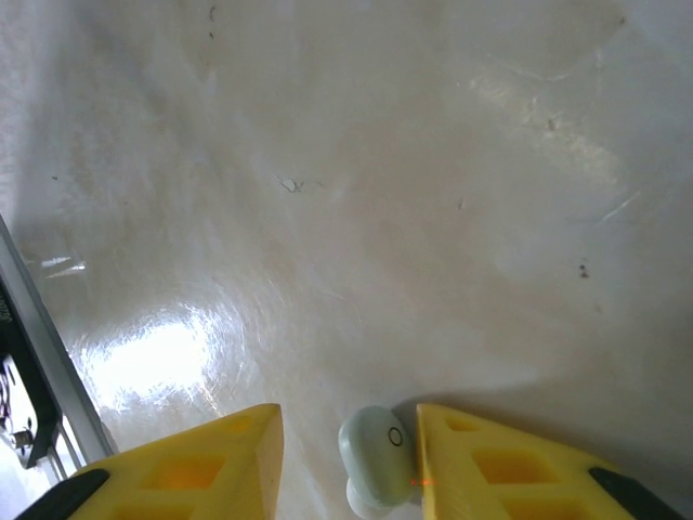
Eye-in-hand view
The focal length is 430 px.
In this image, which is closer: the surface at (407, 163) or the surface at (126, 118)? Use a full sentence.
=> For the surface at (407, 163) versus the surface at (126, 118), closer to the camera is the surface at (407, 163).
Which has the larger depth value, the surface at (540, 315) or the surface at (238, 24)? Use a full sentence.
=> Of the surface at (540, 315) and the surface at (238, 24), the camera is farther from the surface at (238, 24).
How much is the distance from the surface at (396, 307) to the surface at (540, 315)? Give it in cm. Use a full sentence.
=> As the crow flies, the surface at (396, 307) to the surface at (540, 315) is 3.1 cm.
How far back from the surface at (663, 495) is the surface at (394, 410) along the optical axis? Give it in cm. Use a full sentence.
=> The surface at (394, 410) is more remote from the camera than the surface at (663, 495) by 3.1 cm.
Estimate how far the surface at (394, 410) lies from the surface at (407, 163) in the physical scene. Give it in cm. Use a full sentence.
=> Measured in 3D, the distance from the surface at (407, 163) to the surface at (394, 410) is 5.7 cm.
